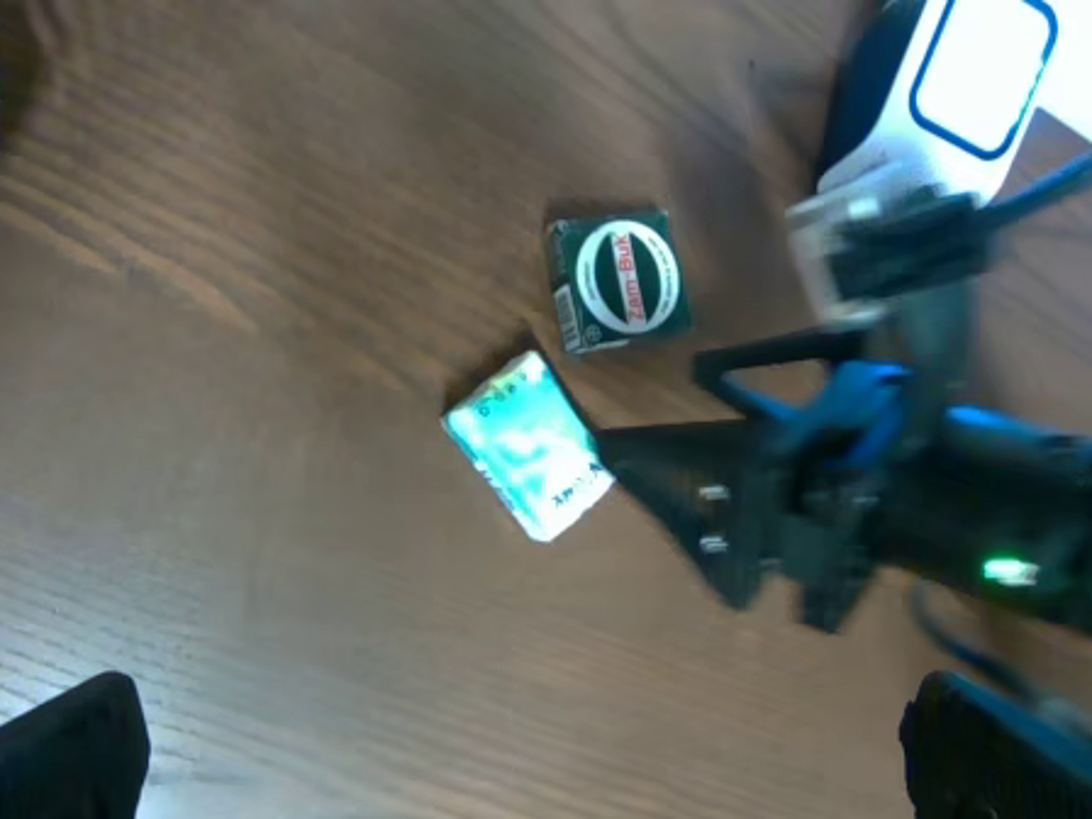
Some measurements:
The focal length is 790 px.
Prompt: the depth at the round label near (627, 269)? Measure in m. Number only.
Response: 0.39

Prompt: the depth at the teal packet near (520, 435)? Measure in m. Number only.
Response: 0.36

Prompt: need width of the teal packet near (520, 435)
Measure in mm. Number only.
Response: 51

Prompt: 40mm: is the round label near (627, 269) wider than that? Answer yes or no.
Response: yes

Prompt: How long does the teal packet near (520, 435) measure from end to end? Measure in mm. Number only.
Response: 76

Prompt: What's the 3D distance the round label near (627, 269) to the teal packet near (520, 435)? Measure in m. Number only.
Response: 0.10

